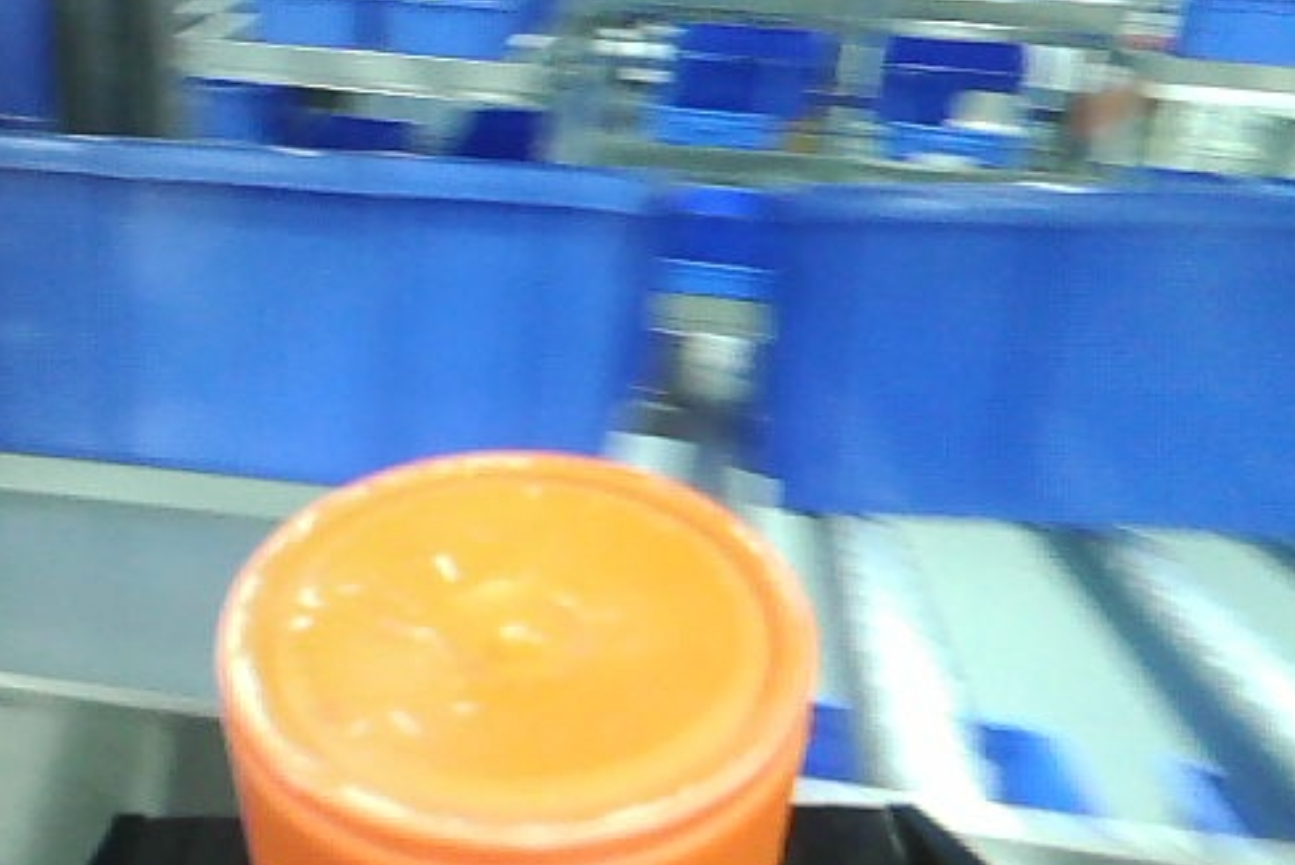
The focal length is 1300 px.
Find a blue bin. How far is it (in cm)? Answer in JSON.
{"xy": [321, 318], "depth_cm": 57.5}
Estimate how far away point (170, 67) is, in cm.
93.3
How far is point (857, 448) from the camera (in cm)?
63.9
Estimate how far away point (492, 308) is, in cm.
55.7
